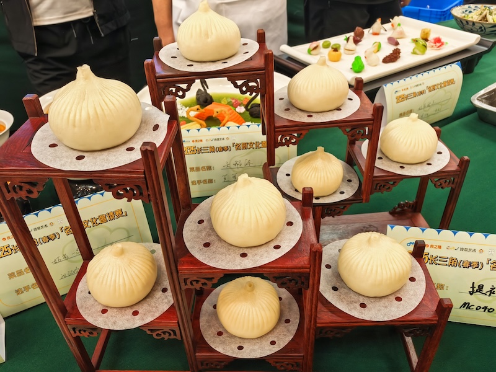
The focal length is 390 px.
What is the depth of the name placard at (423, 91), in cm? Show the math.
Edge pixels: (373, 102), (462, 75)
True size ≈ 21.2 cm
Size in pixels = √((462 − 373)² + (102 − 75)²) = 93 px
Distance from the camera = focal length × true size / size in pixels = 390 × 21.2 / 93 = 88.9 cm
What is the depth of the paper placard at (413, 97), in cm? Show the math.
Edge pixels: (374, 102), (463, 75)
True size ≈ 21.1 cm
Size in pixels = √((463 − 374)² + (102 − 75)²) = 93 px
Distance from the camera = focal length × true size / size in pixels = 390 × 21.1 / 93 = 88.5 cm
